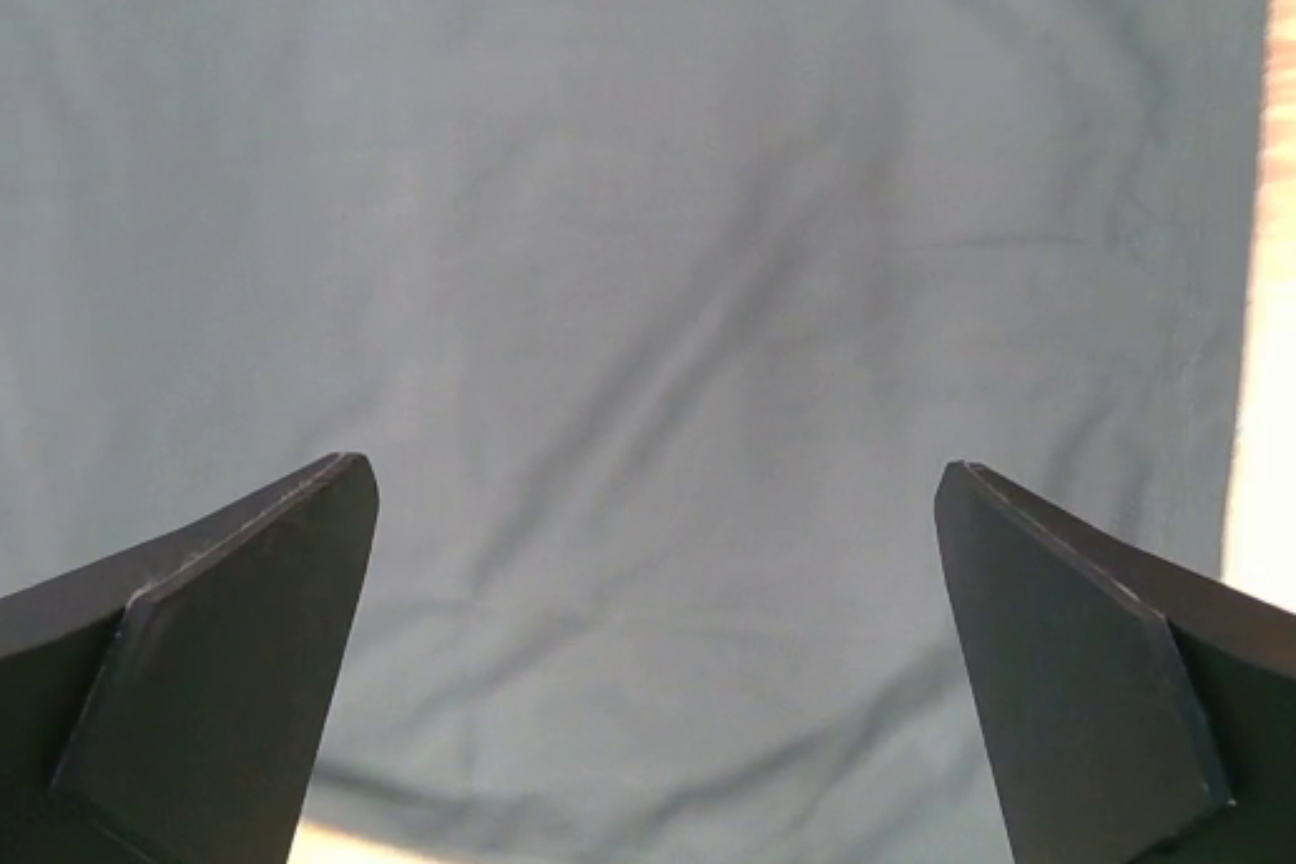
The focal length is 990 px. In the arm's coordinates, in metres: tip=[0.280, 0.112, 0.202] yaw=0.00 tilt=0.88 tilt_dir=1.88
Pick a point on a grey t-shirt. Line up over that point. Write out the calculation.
Grey t-shirt: at (671, 154)
Spot straight below the gripper: (851, 392)
Gap right in the picture ≈ -0.061 m
Gap up in the picture ≈ 0.080 m
Picture right, in the arm's axes = (cos(yaw), sin(yaw)) = (cos(0.00), sin(0.00)) = (1.000, 0.000)
Picture up, in the arm's axes = (-sin(yaw), cos(yaw)) = (0.000, 1.000)
Move = gap right · picture right + gap up · picture up = -0.061 · (1.000, 0.000) + 0.080 · (0.000, 1.000) = (-0.061, 0.080) m
New position = tip + move = (0.280, 0.112) + (-0.061, 0.080) = (0.219, 0.192) m
Length of the move = √((-0.061)² + 0.080²) = 0.101 m
Already lined up (within 0.02 m)? 0.101 ≥ 0.02, so no
